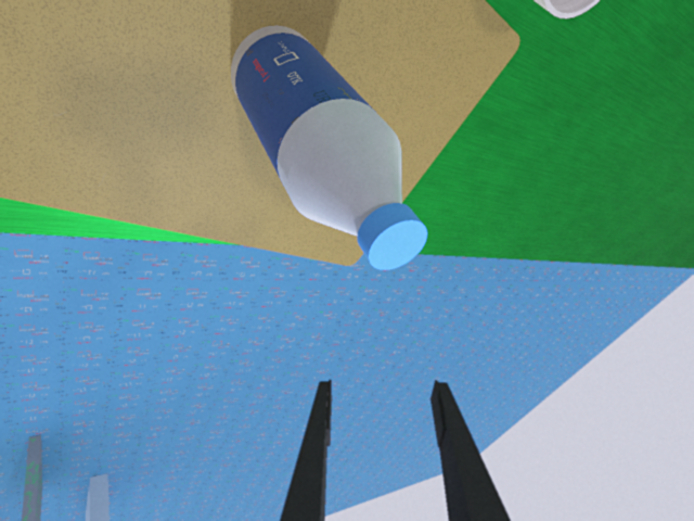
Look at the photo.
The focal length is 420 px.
> The spot at pixel (549, 286) is how far from the camera? (in m)
2.59
> For the spot at pixel (275, 429) and the bottle at pixel (326, 144), which is farther from the camera?
spot at pixel (275, 429)
> How far does the camera sit from the spot at pixel (464, 41)? (in m)
0.36
